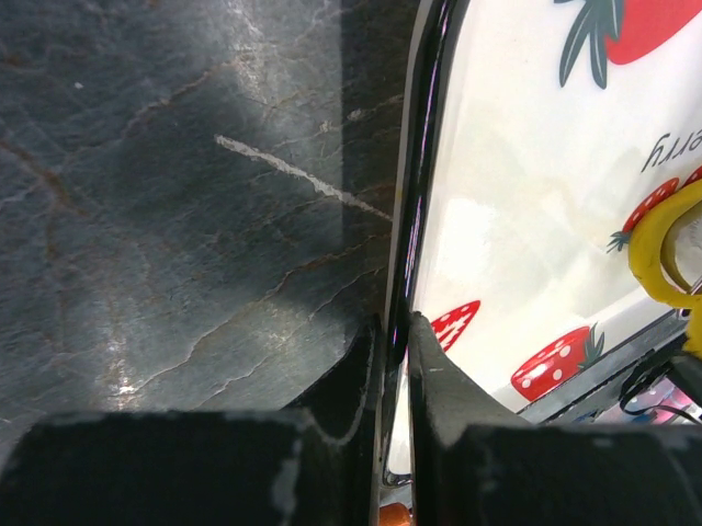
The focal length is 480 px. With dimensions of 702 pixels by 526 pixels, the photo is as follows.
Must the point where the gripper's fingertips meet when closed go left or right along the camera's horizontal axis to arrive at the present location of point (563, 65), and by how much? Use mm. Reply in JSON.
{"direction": "right", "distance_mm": 39}

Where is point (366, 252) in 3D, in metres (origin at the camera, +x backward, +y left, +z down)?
(-0.129, -0.005, -0.003)

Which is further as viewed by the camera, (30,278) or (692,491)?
(30,278)

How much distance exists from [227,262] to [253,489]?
80 mm

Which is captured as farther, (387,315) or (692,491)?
(387,315)

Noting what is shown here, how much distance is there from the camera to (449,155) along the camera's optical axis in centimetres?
11.7

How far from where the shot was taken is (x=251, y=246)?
0.353ft

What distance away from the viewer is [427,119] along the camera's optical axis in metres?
0.106

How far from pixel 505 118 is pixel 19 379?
0.122 metres

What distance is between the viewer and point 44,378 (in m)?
0.104

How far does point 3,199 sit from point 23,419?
0.182 ft

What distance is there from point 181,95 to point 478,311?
137mm

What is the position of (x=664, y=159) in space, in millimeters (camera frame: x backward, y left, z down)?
(-180, -127, -42)

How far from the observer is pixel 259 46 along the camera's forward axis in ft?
0.263

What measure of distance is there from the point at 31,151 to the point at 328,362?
0.102 meters

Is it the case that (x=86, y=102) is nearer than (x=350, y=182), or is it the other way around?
(x=86, y=102)

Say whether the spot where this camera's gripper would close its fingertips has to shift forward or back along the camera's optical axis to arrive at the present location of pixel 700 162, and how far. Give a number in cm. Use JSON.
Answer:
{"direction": "forward", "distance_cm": 5.3}

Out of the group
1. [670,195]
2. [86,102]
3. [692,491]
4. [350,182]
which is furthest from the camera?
[670,195]

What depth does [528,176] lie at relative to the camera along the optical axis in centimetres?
14.0

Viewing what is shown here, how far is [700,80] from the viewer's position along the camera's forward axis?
0.153 meters

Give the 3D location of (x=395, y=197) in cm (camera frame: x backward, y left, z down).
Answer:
(-12.0, -1.1, -1.6)

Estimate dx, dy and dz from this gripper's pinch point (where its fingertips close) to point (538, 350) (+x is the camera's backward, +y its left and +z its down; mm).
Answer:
(-103, -88, 29)

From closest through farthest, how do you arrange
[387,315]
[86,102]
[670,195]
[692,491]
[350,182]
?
[692,491] → [86,102] → [350,182] → [387,315] → [670,195]

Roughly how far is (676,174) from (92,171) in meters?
0.222

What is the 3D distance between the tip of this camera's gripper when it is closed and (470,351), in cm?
6.9

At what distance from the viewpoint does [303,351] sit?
144 millimetres

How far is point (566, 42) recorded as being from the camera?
0.365 feet
